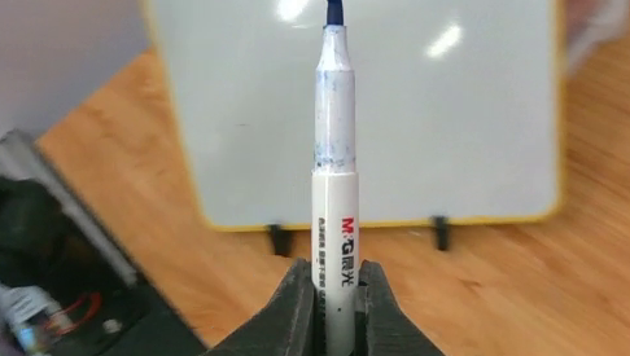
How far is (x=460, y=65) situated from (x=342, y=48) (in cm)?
35.3

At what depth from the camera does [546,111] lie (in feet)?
1.421

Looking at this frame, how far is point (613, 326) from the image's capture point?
0.422m

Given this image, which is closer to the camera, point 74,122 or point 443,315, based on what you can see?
point 443,315

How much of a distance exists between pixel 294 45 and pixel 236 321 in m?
0.264

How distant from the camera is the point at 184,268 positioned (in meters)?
0.596

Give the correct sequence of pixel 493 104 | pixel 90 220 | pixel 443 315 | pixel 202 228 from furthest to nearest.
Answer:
pixel 90 220 > pixel 202 228 > pixel 443 315 > pixel 493 104

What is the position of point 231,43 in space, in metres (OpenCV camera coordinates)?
(-0.071, -0.116, 0.494)

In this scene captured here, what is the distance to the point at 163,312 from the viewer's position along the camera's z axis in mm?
573

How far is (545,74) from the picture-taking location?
1.390ft

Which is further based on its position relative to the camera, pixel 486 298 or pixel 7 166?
pixel 7 166

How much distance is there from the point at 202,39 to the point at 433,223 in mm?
260

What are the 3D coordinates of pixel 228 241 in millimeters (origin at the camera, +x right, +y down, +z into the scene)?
(-89, 67, 595)

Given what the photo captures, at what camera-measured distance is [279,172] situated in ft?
1.725

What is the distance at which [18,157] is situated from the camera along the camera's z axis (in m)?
0.781

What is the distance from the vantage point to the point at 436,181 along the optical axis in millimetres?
482

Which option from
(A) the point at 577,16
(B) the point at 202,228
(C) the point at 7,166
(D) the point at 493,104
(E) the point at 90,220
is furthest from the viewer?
(C) the point at 7,166

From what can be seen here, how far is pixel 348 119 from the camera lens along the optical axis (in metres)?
0.112

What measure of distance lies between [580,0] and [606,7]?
0.086 meters

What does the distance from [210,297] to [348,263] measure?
473 millimetres

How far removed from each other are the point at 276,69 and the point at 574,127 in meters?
0.296

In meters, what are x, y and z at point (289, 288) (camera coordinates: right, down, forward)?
(-0.005, 0.023, 0.116)
